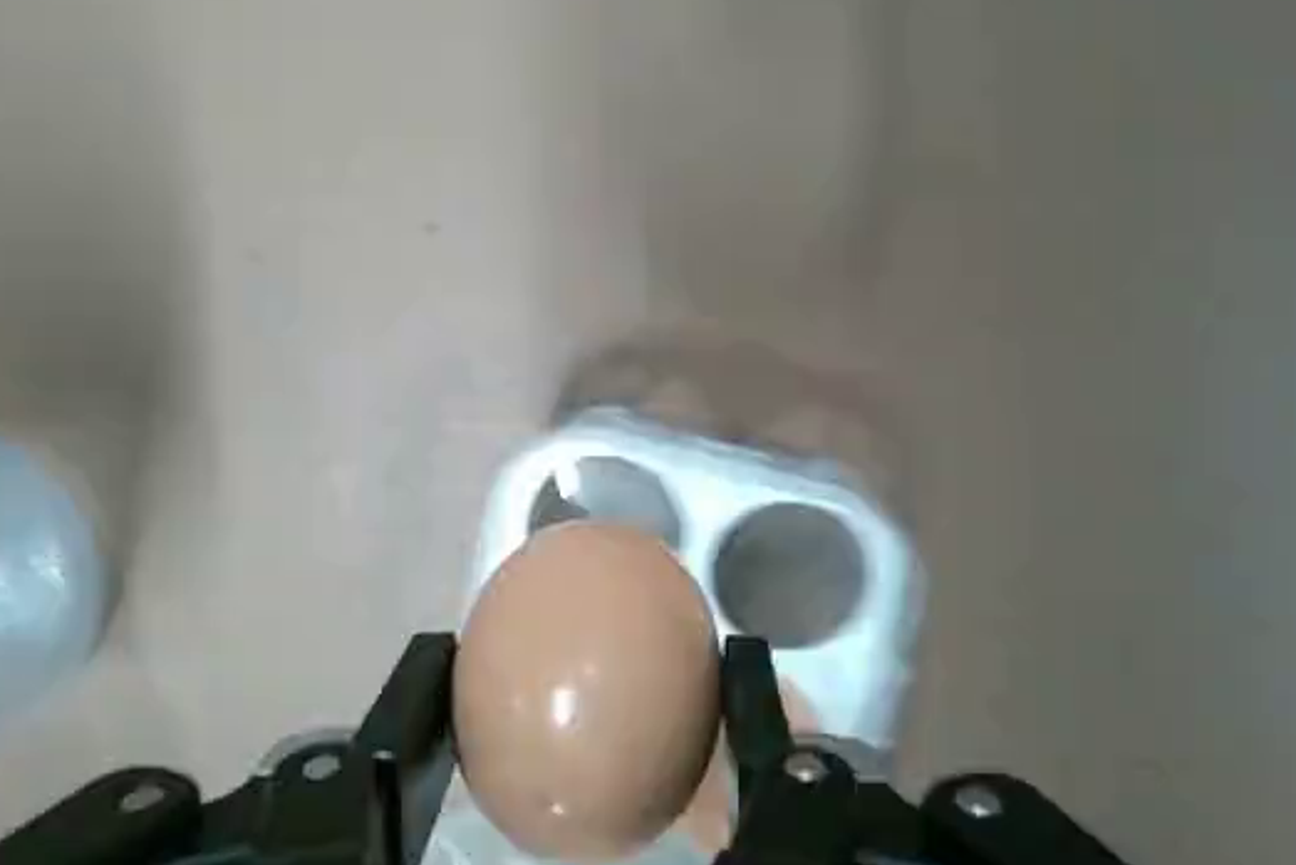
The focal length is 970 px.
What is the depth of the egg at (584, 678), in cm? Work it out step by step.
Real span ≈ 4.9 cm
Edge pixels: (574, 519), (597, 862)
Span in pixels = √((597 - 574)² + (862 - 519)²) = 344 px
Distance from the camera = focal length × real span / span in pixels = 970 × 4.9 / 344 = 13.8 cm
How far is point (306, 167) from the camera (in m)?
0.25
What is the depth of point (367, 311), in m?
0.25
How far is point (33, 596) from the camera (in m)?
0.25
